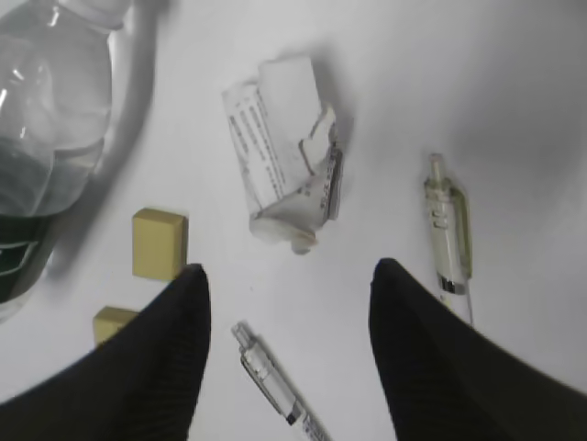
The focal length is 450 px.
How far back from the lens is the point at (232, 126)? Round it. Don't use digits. Eighteen centimetres.
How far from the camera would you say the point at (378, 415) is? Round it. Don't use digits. Twenty-four centimetres.
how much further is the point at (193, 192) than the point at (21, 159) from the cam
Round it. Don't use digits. Five centimetres.
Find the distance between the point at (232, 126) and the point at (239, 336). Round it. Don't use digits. Eleven centimetres.
